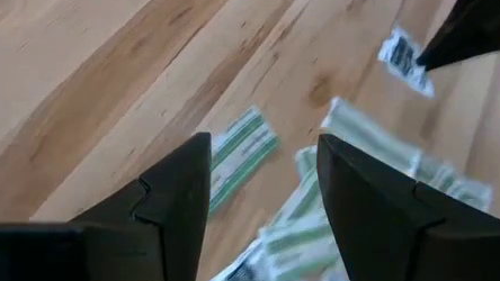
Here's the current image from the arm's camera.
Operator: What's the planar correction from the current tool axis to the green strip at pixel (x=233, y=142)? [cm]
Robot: left 0.8, then down 7.0
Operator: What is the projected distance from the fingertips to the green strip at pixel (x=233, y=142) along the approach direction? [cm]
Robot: 13.8
